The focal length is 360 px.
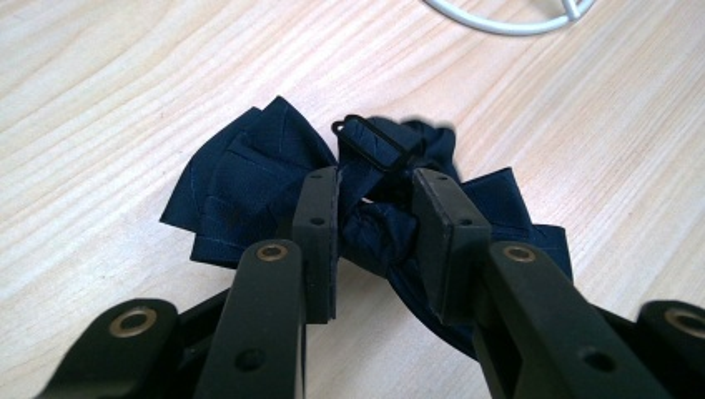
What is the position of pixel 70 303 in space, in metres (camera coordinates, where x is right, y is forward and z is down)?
(-0.108, 0.136, 0.040)

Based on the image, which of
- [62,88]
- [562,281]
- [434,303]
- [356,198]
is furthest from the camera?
[62,88]

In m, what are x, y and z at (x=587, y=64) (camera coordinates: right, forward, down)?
(0.132, 0.201, -0.076)

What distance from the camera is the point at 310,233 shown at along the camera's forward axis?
8.0 cm

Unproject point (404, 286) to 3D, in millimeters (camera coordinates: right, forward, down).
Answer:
(15, 105, 25)

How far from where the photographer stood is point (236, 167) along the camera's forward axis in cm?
11.5

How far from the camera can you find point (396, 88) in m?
0.180

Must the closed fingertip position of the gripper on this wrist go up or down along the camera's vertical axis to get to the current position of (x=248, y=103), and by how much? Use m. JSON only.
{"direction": "up", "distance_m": 0.047}

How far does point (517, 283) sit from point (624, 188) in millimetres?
161

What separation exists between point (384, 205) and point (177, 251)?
0.299 ft

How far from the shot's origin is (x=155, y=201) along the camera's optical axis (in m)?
0.151

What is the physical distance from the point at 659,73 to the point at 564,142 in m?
0.082

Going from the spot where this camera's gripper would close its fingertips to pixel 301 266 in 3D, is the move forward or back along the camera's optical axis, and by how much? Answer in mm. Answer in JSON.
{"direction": "back", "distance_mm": 40}

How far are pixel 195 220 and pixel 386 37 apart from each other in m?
0.134

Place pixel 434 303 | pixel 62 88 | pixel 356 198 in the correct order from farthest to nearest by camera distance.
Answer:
pixel 62 88 → pixel 356 198 → pixel 434 303

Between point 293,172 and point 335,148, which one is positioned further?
point 335,148

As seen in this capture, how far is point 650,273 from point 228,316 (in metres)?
0.200

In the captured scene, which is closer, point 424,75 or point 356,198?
point 356,198

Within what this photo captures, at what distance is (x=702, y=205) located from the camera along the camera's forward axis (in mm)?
186

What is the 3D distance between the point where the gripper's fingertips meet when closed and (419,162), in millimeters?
25

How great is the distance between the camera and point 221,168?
0.374ft

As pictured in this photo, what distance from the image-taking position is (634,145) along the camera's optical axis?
0.190 m

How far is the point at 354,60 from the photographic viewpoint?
0.595 ft

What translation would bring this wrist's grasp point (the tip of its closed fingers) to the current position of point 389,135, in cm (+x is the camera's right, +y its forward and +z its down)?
(0.3, 1.7, -2.5)

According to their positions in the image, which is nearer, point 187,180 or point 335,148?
point 187,180

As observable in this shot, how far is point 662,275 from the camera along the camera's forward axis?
173mm

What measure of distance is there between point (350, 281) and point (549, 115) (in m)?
0.136
